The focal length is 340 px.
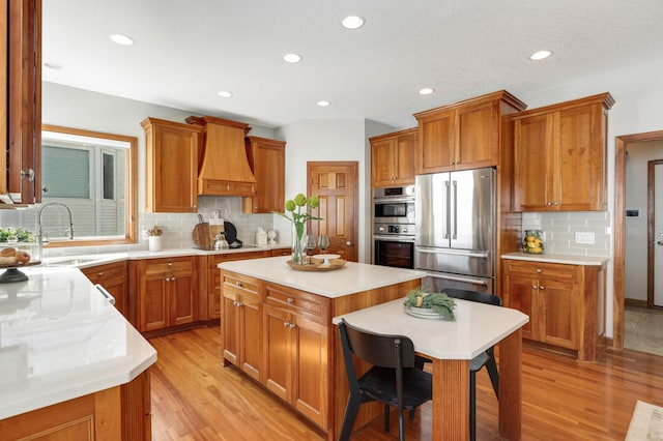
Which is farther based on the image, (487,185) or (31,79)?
(487,185)

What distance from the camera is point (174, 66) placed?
3227mm

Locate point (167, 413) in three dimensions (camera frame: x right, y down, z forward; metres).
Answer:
(-1.11, 1.31, 2.31)

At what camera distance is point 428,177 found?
4.05 meters

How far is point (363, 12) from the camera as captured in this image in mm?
2367

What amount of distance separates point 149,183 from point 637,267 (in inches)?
266

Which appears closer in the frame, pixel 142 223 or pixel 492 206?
pixel 492 206

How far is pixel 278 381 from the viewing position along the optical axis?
232 cm

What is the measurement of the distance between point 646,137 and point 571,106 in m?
0.74

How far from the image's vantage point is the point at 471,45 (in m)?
2.79

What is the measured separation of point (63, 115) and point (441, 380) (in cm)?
444

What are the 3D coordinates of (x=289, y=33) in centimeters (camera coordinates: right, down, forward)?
(-32, -145, 263)

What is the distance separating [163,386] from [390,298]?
75.5 inches

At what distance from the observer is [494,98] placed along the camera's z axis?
3537mm

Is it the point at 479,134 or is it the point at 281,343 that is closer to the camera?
the point at 281,343

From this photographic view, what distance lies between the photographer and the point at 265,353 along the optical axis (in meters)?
2.42

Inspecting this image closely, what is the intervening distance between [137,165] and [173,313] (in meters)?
1.86

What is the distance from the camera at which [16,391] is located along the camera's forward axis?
80 centimetres

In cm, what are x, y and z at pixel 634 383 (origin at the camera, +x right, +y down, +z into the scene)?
(239, 129, 269)

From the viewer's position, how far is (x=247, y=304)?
2605mm

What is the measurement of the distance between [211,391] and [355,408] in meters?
1.39

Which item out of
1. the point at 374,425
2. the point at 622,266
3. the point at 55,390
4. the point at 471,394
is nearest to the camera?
the point at 55,390

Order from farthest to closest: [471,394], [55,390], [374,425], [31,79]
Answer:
1. [374,425]
2. [471,394]
3. [31,79]
4. [55,390]
